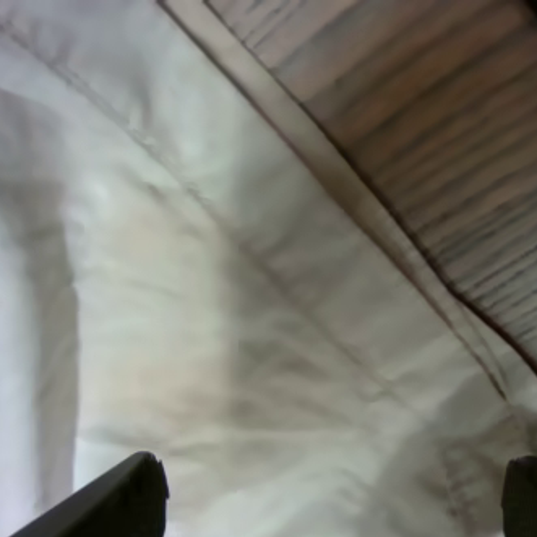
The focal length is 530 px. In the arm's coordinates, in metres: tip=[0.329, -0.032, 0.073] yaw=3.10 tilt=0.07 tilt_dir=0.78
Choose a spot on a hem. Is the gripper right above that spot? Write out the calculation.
Hem: pixel (373, 232)
Going straight down, the gripper lands at: (346, 281)
Gap right in the image ≈ 0.007 m
Gap up in the image ≈ 0.017 m
Image right, in the arm's axes = (cos(yaw), sin(yaw)) = (cos(3.10), sin(3.10)) = (-0.999, 0.042)
Image up, in the arm's axes = (-sin(yaw), cos(yaw)) = (-0.042, -0.999)
Move = gap right × image right + gap up × image up = 0.007 × (-0.999, 0.042) + 0.017 × (-0.042, -0.999) = (-0.008, -0.017) m
Goal = tip + move = (0.329, -0.032) + (-0.008, -0.017) = (0.321, -0.049) m
Distance to move = √((-0.008)² + (-0.017)²) = 0.019 m
Lined up (within 0.02 m)? 0.019 < 0.02, so yes
